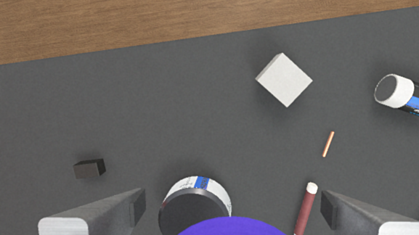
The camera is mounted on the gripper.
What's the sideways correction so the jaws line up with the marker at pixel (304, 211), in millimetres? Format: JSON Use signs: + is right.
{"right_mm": 88}
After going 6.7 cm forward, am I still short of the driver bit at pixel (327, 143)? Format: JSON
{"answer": true}
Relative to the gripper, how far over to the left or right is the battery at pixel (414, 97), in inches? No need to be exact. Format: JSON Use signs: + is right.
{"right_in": 7}
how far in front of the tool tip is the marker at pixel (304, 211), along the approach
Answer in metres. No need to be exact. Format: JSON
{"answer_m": 0.13}
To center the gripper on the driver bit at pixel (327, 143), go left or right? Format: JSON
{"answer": "right"}
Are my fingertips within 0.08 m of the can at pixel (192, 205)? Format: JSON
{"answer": false}
